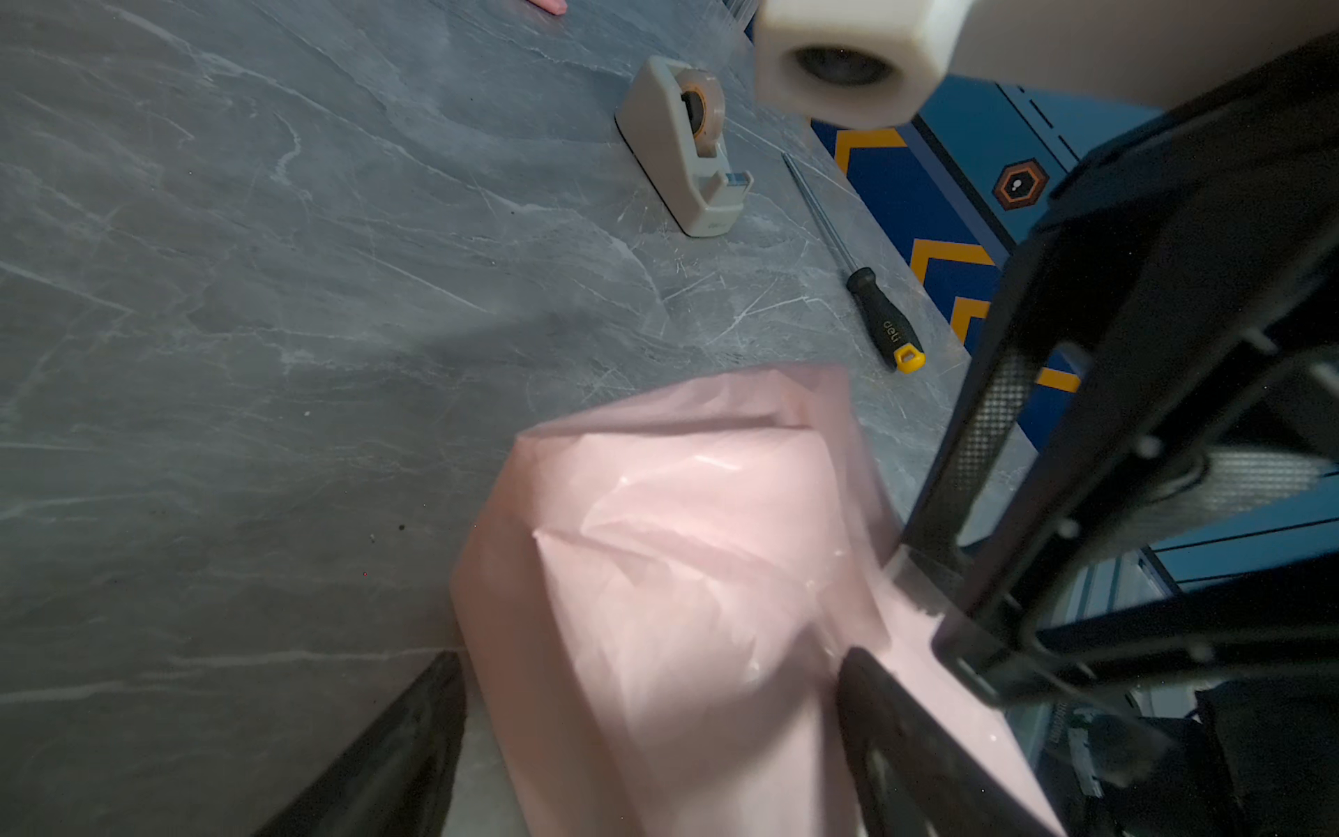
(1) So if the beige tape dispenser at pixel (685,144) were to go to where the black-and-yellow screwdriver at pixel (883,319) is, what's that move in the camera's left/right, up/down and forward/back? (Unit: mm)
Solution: Right: 179 millimeters, down: 101 millimeters, forward: 76 millimeters
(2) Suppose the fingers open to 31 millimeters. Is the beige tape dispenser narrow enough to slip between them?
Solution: No
